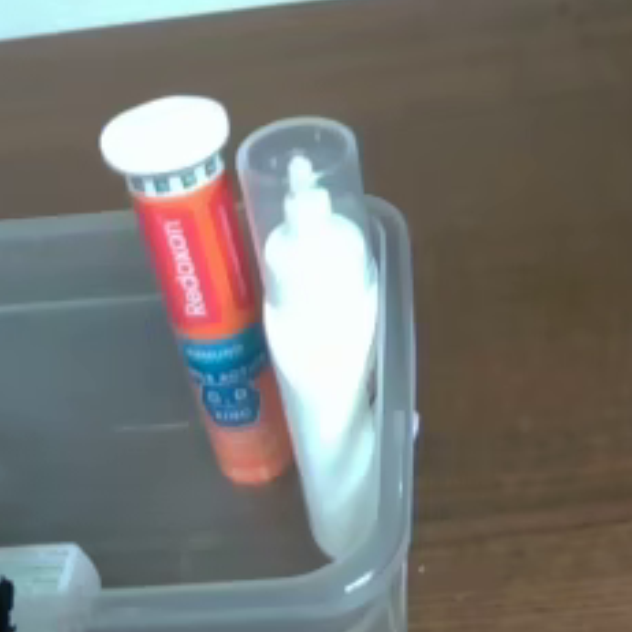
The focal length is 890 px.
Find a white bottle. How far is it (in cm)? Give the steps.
Pixel: (318, 266)
Endpoints: (268, 346), (376, 329)
Size in the image = √((376 - 268)² + (346 - 329)²) = 109 px
Real size ≈ 2.8 cm
Depth = focal length × real size / size in the image = 890 × 2.8 / 109 = 22.9 cm
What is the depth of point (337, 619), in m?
0.20
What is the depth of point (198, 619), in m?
0.19
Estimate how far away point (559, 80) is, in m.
0.50
